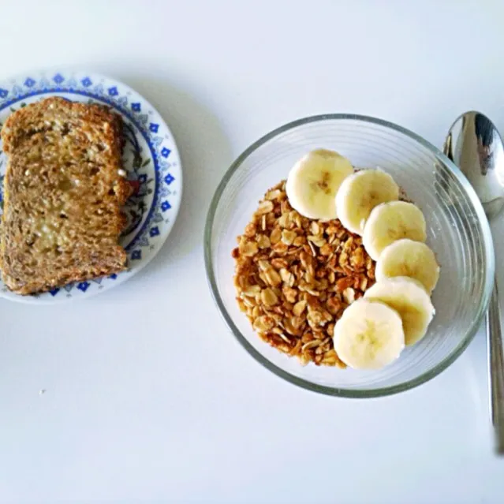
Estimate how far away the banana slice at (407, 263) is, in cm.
32.6
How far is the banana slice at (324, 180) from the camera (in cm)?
34.8
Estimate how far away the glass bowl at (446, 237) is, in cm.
35.9
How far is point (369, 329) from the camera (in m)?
0.321
